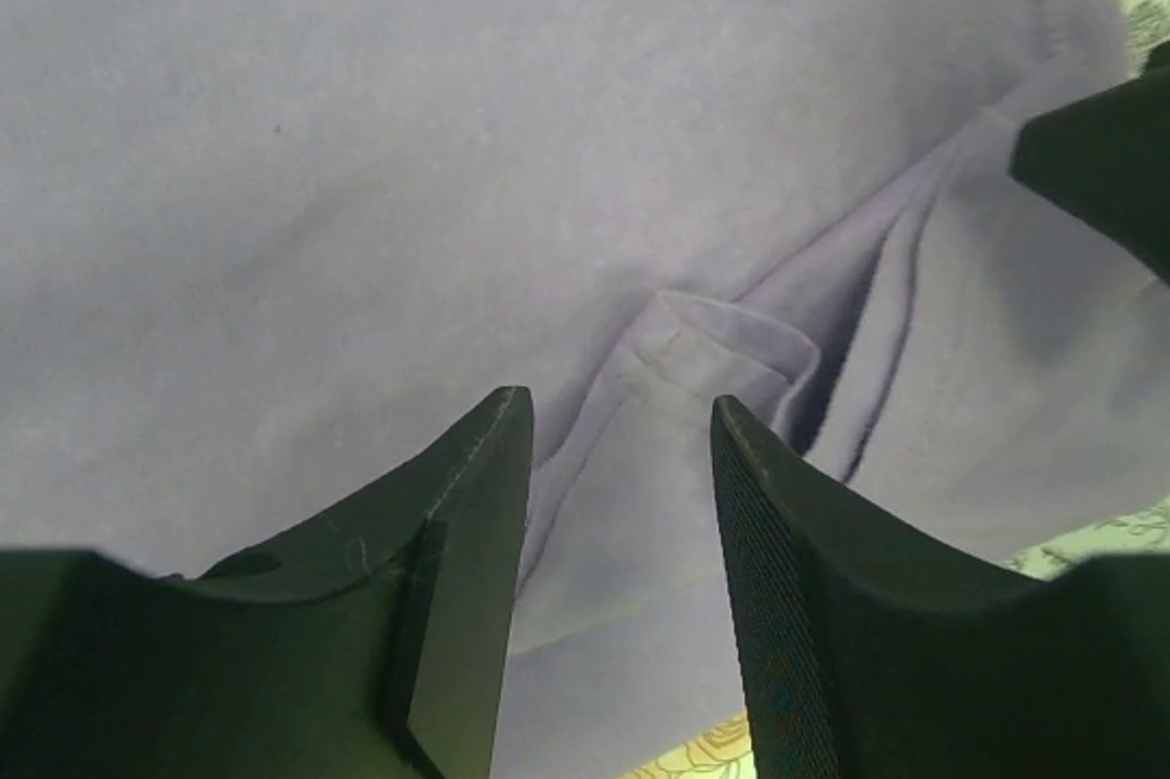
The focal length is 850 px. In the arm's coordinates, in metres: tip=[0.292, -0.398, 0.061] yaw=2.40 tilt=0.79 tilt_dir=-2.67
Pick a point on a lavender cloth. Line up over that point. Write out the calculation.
Lavender cloth: pixel (368, 98)
Spot straight below the gripper: (551, 363)
Gap right in the picture ≈ -0.038 m
Gap up in the picture ≈ 0.056 m
Picture right, in the arm's axes = (cos(yaw), sin(yaw)) = (cos(2.40), sin(2.40)) = (-0.737, 0.675)
Picture up, in the arm's axes = (-sin(yaw), cos(yaw)) = (-0.675, -0.737)
Move = gap right · picture right + gap up · picture up = -0.038 · (-0.737, 0.675) + 0.056 · (-0.675, -0.737) = (-0.010, -0.067) m
Goal = tip + move = (0.292, -0.398) + (-0.010, -0.067) = (0.282, -0.465) m
Distance to move = √((-0.010)² + (-0.067)²) = 0.068 m
Lined up before the move (within 0.02 m)? 0.068 ≥ 0.02, so no
